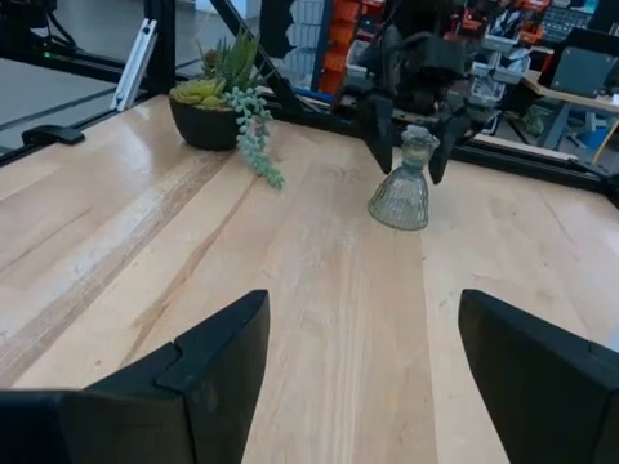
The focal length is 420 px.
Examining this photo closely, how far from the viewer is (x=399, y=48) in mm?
461

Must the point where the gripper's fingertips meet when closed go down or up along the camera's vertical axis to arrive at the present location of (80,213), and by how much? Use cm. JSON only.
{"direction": "up", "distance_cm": 3.6}

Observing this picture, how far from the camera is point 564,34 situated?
1901 millimetres

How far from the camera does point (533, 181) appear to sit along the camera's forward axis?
0.64m

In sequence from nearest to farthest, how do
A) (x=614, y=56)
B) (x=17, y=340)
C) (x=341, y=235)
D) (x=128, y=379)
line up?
(x=128, y=379) < (x=17, y=340) < (x=341, y=235) < (x=614, y=56)

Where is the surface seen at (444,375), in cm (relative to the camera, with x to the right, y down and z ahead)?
(9.2, 9.8, 28.1)

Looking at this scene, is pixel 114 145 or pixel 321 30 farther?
pixel 321 30

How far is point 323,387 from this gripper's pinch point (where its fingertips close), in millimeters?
170

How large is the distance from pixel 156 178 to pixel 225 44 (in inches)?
7.77

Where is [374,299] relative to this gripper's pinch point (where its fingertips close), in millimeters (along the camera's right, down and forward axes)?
(39, 36, 230)

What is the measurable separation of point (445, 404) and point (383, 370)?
4.4 cm

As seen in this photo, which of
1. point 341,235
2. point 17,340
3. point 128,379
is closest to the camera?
point 128,379

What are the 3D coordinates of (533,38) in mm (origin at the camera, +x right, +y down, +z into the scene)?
(1056, -915, 1932)

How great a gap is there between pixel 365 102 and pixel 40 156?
352 millimetres

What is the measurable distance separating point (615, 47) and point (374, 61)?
6.584 feet

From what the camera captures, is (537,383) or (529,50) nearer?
(537,383)

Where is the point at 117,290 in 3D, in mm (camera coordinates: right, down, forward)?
(-137, 42, 304)

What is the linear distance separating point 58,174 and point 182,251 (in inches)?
7.11

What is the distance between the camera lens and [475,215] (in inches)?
19.60

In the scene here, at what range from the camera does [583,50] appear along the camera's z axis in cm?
187.5

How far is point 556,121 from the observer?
2.32 m

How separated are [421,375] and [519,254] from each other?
0.23 meters

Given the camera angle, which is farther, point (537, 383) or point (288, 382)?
point (288, 382)

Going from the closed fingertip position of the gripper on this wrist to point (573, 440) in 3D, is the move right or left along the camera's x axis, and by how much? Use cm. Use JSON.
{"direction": "right", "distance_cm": 2.8}

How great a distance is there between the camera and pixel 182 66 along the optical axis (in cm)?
69.4

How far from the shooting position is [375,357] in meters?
0.29

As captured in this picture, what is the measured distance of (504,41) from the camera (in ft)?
6.37
